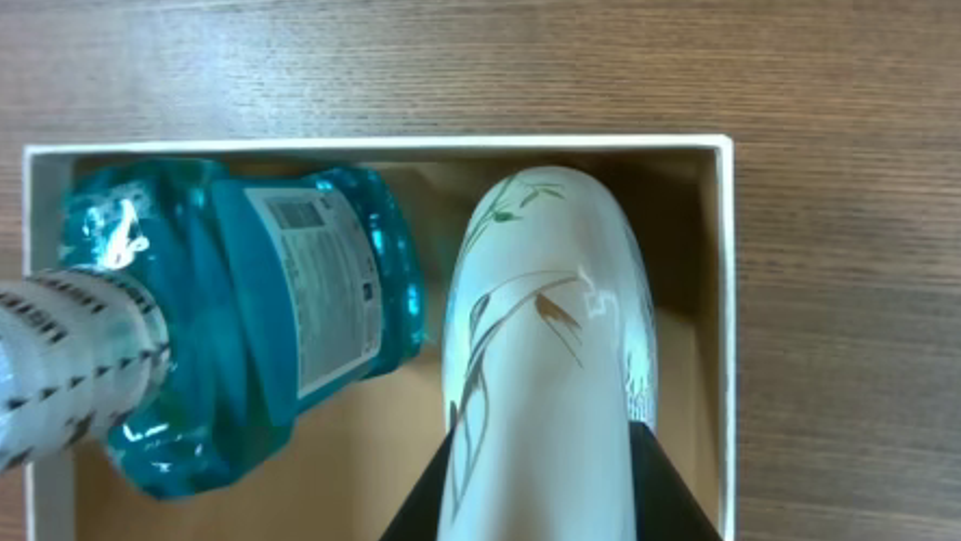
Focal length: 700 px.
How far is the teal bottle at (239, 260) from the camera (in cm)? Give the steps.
True size ≈ 7.1 cm
Endpoints: (215, 162), (283, 441)
Size in pixels = √((283 − 215)² + (441 − 162)²) = 287 px
Depth = focal length × true size / size in pixels = 700 × 7.1 / 287 = 17.3 cm
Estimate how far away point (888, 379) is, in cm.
25.5
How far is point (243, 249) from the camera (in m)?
0.16
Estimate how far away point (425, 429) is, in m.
0.27
